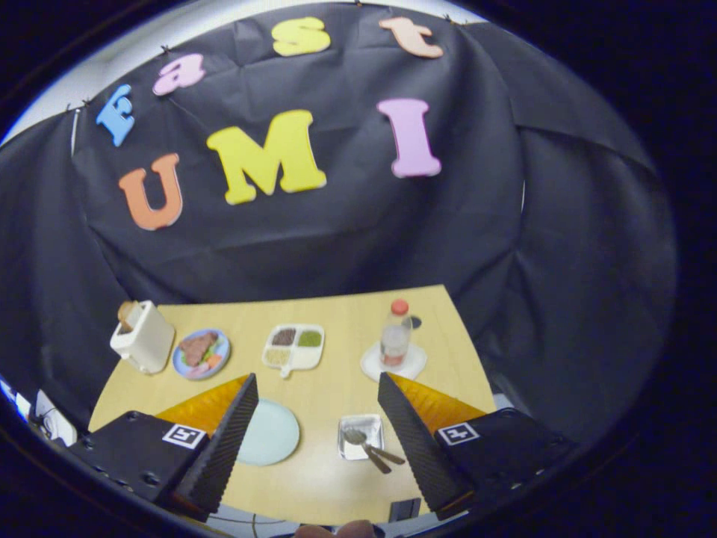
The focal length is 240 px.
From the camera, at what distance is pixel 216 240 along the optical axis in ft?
2.370

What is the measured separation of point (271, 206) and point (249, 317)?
0.424 meters

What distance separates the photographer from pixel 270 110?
20.12 inches

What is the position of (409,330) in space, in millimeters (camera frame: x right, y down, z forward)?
(97, 129, 426)

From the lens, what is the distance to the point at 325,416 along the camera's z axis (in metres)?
0.413

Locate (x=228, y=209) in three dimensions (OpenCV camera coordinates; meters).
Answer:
(-0.411, -0.224, 0.669)

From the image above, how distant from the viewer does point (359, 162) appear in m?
0.635

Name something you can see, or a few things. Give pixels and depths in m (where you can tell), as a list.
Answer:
- fork (390, 456)
- divided dish (293, 347): 0.594 m
- pale blue plate (272, 433): 0.359 m
- small wire cutlery holder (362, 423)
- white toaster (143, 338): 0.423 m
- white coaster (410, 366): 0.515 m

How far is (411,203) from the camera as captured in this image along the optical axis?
72.0cm

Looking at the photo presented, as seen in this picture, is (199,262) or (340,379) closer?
(340,379)

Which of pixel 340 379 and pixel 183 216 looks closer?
pixel 340 379

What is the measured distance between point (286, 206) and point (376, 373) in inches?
23.31

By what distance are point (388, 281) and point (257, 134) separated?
716mm

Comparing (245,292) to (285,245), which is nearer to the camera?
(285,245)

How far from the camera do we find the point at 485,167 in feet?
2.109

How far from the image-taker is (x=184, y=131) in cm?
48.6

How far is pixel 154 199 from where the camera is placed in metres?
0.591

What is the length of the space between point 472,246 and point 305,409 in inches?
31.20
